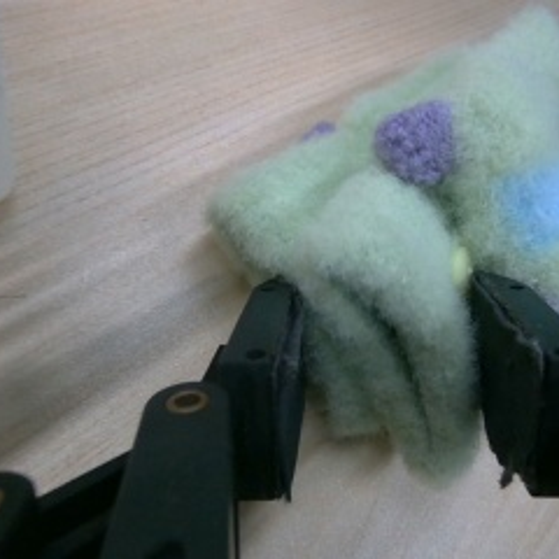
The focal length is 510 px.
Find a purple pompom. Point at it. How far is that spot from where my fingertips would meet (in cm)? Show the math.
Where the fingertips would meet: pixel (392, 313), depth ≈ 11.4 cm
Purple pompom: pixel (413, 138), depth ≈ 10.7 cm
Forward = object depth - fingertip depth = 10.7 - 11.4 = -0.7 cm
Right of the fingertips ≈ 0.4 cm
Down from the fingertips ≈ -3.7 cm
Straight-line distance = √(forward² + right² + down²) = √((-0.7)² + 0.4² + (-3.7)²) = 3.8 cm
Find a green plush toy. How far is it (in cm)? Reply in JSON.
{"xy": [422, 192], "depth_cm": 10.8}
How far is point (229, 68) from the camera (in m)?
0.13
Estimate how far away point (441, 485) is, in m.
0.11
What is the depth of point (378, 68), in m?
0.16
